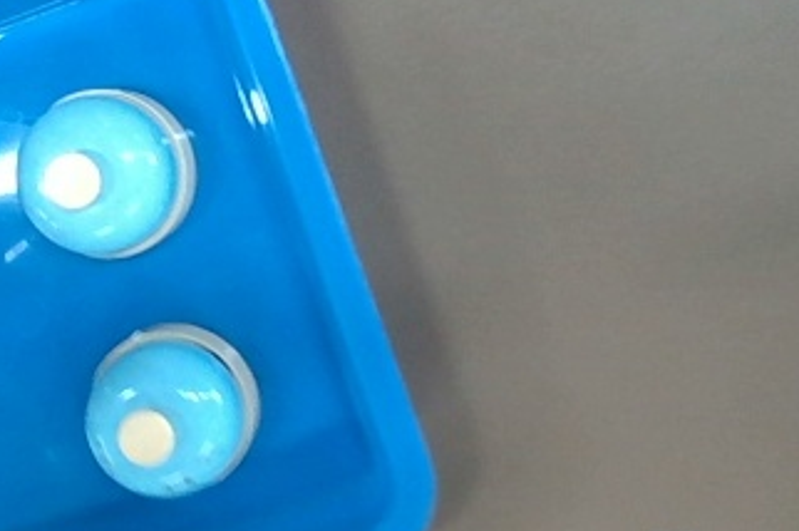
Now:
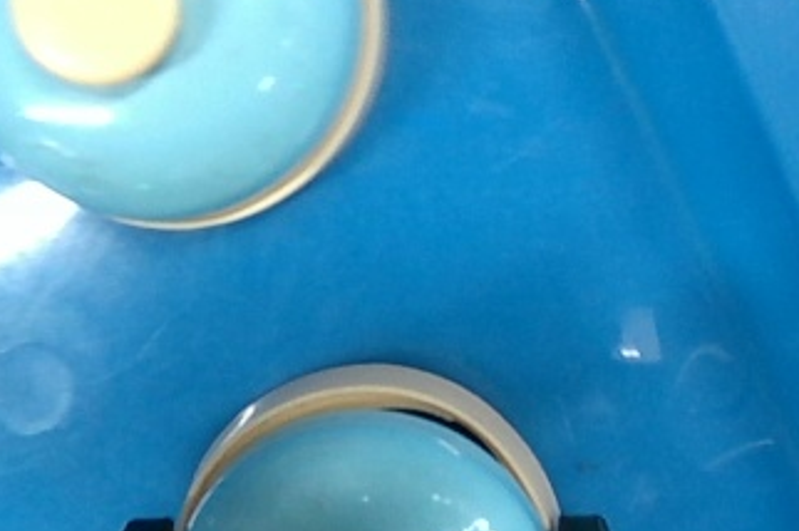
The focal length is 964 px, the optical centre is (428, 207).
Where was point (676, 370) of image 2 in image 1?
[308, 335]
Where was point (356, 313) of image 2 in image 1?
[175, 298]
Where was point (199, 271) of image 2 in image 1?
[110, 273]
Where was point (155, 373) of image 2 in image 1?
[87, 315]
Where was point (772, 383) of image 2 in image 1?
[347, 344]
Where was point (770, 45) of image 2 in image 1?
[315, 214]
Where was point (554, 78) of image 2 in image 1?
[264, 207]
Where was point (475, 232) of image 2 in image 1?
[227, 268]
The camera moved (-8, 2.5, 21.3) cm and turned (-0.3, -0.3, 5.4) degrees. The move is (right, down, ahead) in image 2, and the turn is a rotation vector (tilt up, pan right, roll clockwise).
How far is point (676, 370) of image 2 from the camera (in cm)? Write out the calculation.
In image 1: (308, 335)
Lens distortion: small
With the camera's turn undone = (308, 335) rotated by (0.3, 0.3, -5.4) degrees = (326, 340)
Parallax in x = 326 - 676 = -350 px
Pixels from centre = 326 - 428 = -102 px
Depth = (focal length * move right - pixels from centre * move ahead) / parallax = (964 * (-8) - (-102) * 21.3) / (-350) = (-7712 - (-2172.6)) / (-350) = -5539.4 / (-350) = 15.8 cm
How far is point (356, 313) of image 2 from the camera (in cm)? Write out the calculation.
In image 1: (175, 298)
Lens distortion: small
With the camera's turn undone = (175, 298) rotated by (0.3, 0.3, -5.4) degrees = (190, 316)
Parallax in x = 190 - 356 = -166 px
Pixels from centre = 190 - 428 = -238 px
Depth = (focal length * move right - pixels from centre * move ahead) / parallax = (964 * (-8) - (-238) * 21.3) / (-166) = (-7712 - (-5069.4)) / (-166) = -2642.6 / (-166) = 15.9 cm
